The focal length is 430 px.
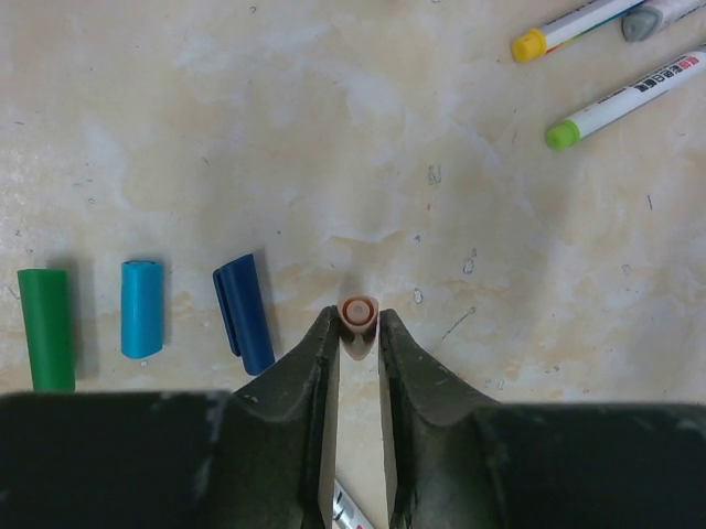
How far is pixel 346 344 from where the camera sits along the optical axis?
0.14 metres

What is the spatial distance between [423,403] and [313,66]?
0.12 metres

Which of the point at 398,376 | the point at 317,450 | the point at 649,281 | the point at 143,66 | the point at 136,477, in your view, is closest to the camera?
the point at 136,477

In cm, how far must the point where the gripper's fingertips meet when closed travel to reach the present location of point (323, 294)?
1.9

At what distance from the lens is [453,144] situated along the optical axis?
163mm

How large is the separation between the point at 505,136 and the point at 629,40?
0.07 metres

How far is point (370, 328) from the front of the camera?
0.13 metres

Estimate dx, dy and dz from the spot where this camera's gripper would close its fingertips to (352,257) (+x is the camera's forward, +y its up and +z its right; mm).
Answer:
(11, 22, -3)

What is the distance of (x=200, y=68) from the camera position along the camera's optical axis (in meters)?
0.14

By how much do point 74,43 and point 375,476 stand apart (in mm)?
188

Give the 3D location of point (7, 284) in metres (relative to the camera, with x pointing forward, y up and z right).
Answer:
(0.134, -0.006, -0.111)

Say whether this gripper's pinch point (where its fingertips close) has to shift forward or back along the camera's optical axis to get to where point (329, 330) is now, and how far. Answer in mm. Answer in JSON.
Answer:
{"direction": "back", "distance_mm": 30}

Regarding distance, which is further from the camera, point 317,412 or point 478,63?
point 478,63

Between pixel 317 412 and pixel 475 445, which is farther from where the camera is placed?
pixel 317 412

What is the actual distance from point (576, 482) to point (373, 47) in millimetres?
151

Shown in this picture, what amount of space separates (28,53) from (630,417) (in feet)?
0.55

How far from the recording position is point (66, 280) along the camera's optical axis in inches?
5.18

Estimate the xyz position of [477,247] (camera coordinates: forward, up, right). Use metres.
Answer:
(0.173, 0.007, 0.048)

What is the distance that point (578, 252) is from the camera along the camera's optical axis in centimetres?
18.6

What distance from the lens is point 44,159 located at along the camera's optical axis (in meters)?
0.13

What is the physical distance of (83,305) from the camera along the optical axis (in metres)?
0.14

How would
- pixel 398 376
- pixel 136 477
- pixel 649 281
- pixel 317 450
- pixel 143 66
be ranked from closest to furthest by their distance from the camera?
1. pixel 136 477
2. pixel 317 450
3. pixel 398 376
4. pixel 143 66
5. pixel 649 281

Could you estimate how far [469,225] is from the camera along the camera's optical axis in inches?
6.72

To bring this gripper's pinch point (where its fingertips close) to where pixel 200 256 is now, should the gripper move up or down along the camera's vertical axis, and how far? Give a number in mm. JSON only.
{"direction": "up", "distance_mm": 22}

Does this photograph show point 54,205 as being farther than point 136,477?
Yes

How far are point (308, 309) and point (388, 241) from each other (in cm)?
3.9

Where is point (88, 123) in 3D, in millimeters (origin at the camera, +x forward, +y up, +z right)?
(132, 44, -84)
